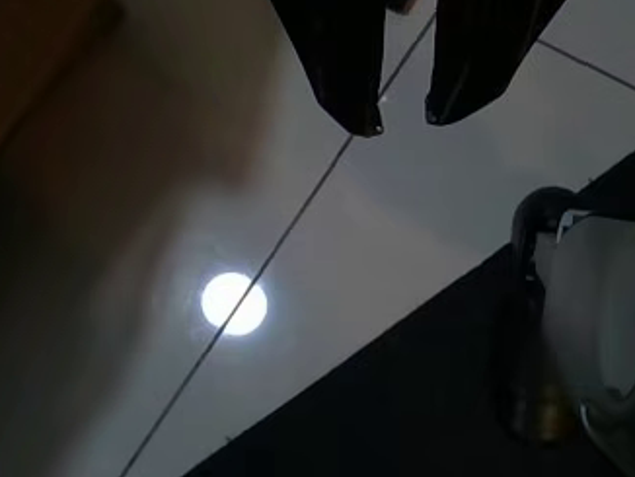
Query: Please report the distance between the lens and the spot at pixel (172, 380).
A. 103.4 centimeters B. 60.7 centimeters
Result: B. 60.7 centimeters
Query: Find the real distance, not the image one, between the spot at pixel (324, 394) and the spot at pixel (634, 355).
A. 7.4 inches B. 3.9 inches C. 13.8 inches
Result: C. 13.8 inches
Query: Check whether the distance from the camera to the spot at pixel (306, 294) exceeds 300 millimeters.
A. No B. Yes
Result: B. Yes
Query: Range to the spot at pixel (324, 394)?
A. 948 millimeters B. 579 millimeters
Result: B. 579 millimeters
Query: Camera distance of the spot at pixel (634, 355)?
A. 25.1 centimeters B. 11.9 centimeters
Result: A. 25.1 centimeters
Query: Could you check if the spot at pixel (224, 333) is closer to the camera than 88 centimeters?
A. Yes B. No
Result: A. Yes
